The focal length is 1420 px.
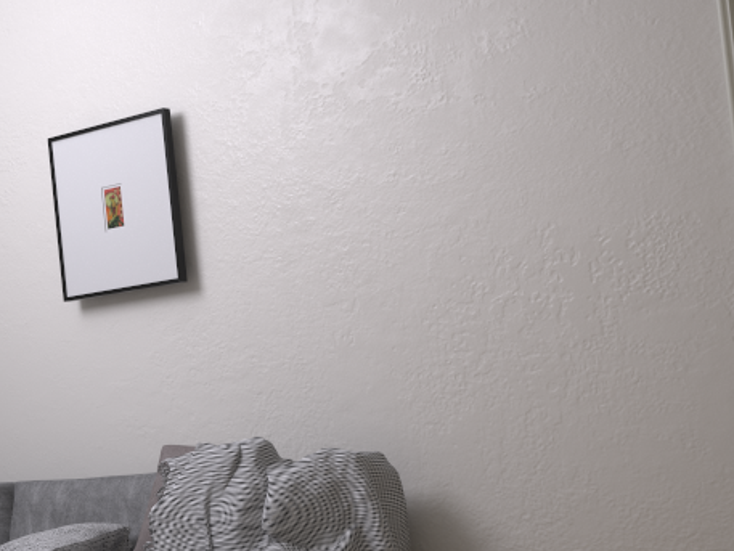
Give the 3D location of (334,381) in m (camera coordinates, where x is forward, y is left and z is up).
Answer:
(4.40, 0.10, -0.33)

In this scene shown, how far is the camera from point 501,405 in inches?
158

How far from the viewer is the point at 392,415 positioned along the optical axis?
4.26m

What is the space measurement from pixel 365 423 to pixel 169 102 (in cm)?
131

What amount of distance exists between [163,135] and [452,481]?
5.01 ft

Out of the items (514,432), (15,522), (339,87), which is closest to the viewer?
(514,432)

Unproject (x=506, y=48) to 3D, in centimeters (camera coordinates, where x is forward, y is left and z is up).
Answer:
(400, -39, 64)

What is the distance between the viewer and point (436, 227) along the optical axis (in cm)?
416

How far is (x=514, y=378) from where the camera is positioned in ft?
13.1

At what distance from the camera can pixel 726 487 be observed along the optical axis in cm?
360

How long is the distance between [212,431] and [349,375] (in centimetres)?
61

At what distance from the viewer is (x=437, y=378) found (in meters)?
4.16

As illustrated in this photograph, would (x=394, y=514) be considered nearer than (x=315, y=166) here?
Yes

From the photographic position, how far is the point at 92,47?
5046 millimetres

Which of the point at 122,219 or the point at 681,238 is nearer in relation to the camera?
the point at 681,238

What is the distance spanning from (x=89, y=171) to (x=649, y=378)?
7.19 ft

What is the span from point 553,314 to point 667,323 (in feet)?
1.15

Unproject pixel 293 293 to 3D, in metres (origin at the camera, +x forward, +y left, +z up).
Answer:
(4.50, 0.23, -0.06)

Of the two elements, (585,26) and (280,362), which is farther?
(280,362)

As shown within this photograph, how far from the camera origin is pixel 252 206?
4.60 metres

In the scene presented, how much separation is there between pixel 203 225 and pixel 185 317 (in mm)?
314

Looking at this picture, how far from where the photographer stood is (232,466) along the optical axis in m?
4.02

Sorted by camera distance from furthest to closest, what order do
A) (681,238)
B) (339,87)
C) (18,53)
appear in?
1. (18,53)
2. (339,87)
3. (681,238)
